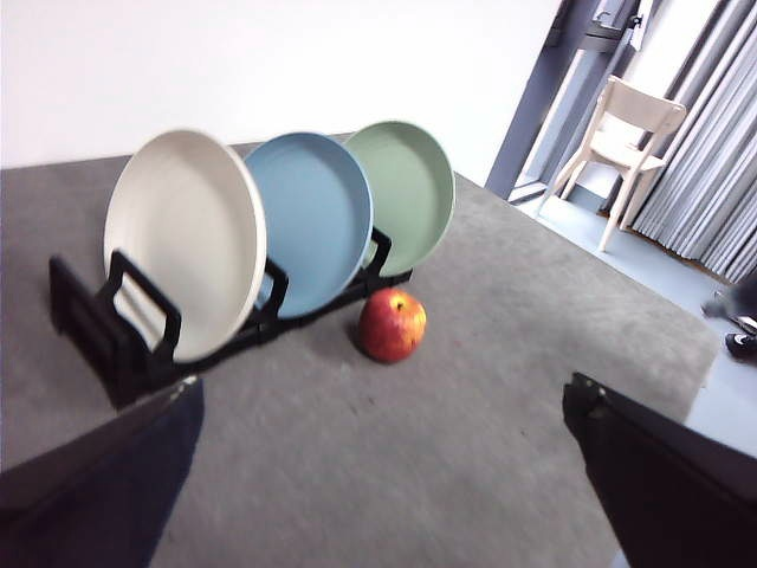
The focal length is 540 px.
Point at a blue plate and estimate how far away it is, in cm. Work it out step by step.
Pixel: (309, 219)
Opposite edges: (299, 132), (334, 297)
Span in the image = √((334 - 299)² + (297 - 132)²) = 169 px
Physical span ≈ 19.0 cm
Distance = focal length · physical span / span in the image = 540 · 19.0 / 169 = 60.7 cm
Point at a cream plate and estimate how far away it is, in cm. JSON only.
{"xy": [183, 244], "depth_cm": 51.7}
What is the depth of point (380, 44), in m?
1.038
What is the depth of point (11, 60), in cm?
62.2
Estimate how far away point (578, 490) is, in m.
0.528
